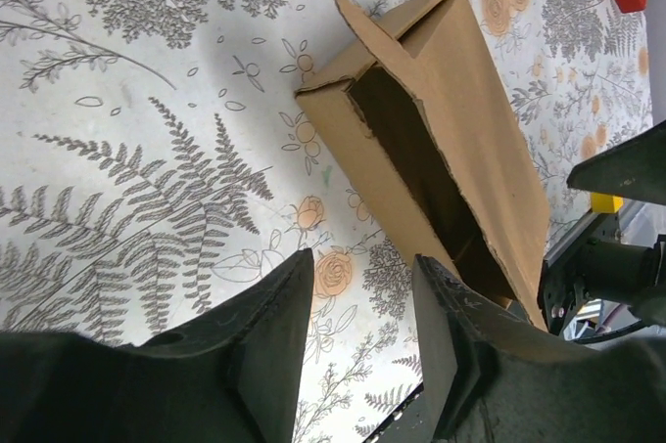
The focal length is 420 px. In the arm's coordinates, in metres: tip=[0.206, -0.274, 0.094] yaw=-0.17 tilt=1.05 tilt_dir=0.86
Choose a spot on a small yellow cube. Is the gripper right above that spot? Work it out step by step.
Small yellow cube: at (602, 207)
Where the gripper would land: (253, 244)
Gap right in the image ≈ 0.431 m
Gap up in the image ≈ 0.013 m
Image right, in the arm's axes = (cos(yaw), sin(yaw)) = (cos(-0.17), sin(-0.17)) = (0.986, -0.169)
Image up, in the arm's axes = (-sin(yaw), cos(yaw)) = (0.169, 0.986)
Move = gap right × image right + gap up × image up = 0.431 × (0.986, -0.169) + 0.013 × (0.169, 0.986) = (0.427, -0.060) m
Goal = tip + move = (0.206, -0.274) + (0.427, -0.060) = (0.633, -0.334) m
Distance to move = √(0.427² + (-0.060)²) = 0.431 m
Lined up (within 0.02 m)? 0.431 ≥ 0.02, so no
